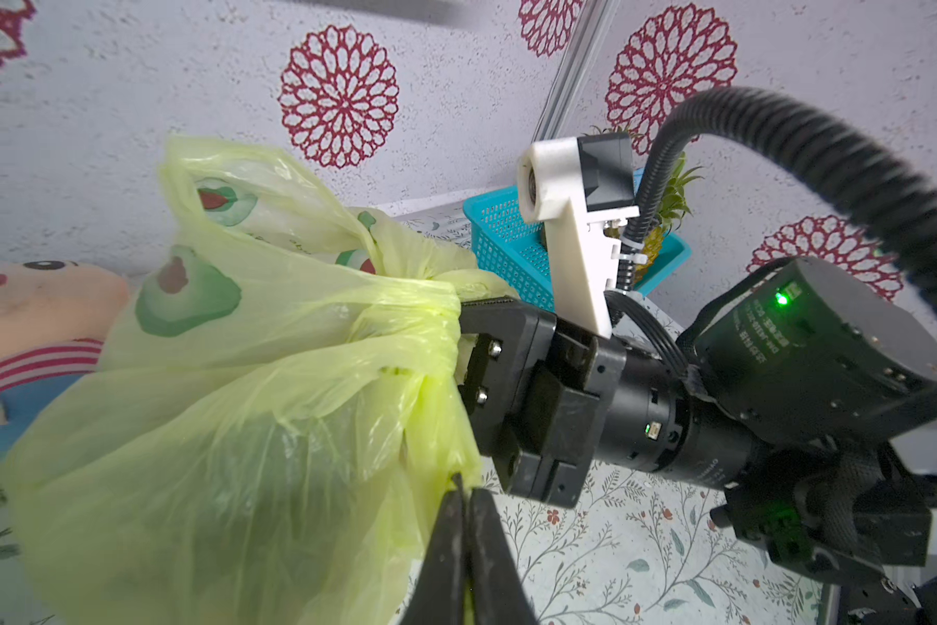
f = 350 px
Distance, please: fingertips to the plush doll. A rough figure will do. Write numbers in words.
Three hundred eighty-four millimetres
